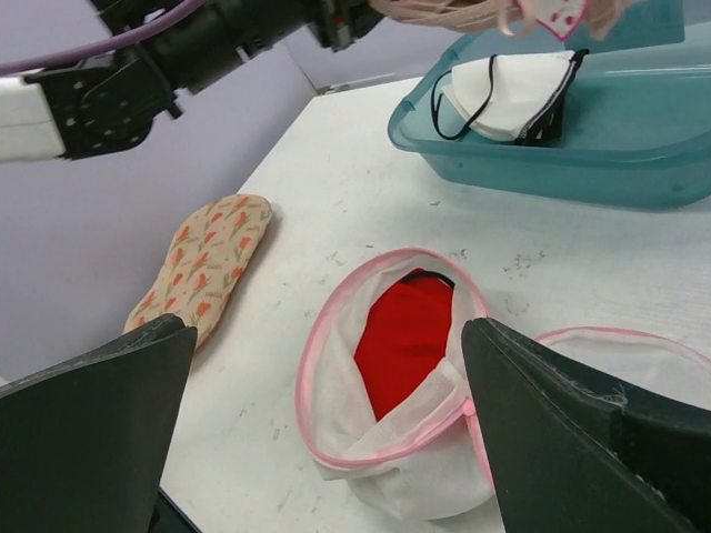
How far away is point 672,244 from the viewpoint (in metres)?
0.390

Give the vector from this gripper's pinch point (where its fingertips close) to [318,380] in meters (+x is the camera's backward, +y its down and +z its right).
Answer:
(-0.225, 0.070, -0.020)

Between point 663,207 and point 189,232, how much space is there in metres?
0.617

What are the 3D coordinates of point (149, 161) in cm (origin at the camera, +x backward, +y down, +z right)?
(-80.6, -17.9, -35.2)

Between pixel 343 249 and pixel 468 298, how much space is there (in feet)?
0.844

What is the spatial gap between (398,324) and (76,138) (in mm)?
273

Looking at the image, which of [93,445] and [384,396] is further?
[384,396]

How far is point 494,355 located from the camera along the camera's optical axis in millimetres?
125

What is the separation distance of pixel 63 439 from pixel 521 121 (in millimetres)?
531

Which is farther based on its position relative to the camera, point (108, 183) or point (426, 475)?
point (108, 183)

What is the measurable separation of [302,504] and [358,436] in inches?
4.43

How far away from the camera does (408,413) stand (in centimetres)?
33.9

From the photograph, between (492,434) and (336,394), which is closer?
(492,434)

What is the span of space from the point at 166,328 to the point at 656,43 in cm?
57.9

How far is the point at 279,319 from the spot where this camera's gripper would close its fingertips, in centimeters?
44.5

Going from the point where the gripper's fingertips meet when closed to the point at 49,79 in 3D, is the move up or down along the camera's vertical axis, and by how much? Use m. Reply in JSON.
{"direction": "up", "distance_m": 0.136}

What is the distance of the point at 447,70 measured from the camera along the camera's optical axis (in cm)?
60.5

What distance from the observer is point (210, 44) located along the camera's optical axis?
12.70 inches

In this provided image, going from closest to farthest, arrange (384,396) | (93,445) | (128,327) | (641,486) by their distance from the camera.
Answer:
(641,486)
(93,445)
(384,396)
(128,327)

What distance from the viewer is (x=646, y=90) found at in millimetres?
511

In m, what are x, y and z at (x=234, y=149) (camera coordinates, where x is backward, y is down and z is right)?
(-0.918, -0.225, -0.233)

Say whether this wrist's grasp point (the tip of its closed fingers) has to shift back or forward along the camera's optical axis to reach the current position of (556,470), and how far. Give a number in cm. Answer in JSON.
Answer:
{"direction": "back", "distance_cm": 5.7}

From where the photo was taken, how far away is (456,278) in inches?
15.40

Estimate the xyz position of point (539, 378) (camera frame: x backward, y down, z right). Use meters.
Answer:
(-0.099, 0.023, 0.037)

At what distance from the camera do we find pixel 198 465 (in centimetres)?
49.7

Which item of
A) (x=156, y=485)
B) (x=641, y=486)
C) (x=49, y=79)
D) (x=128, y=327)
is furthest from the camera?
(x=128, y=327)

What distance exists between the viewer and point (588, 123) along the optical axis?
523 millimetres
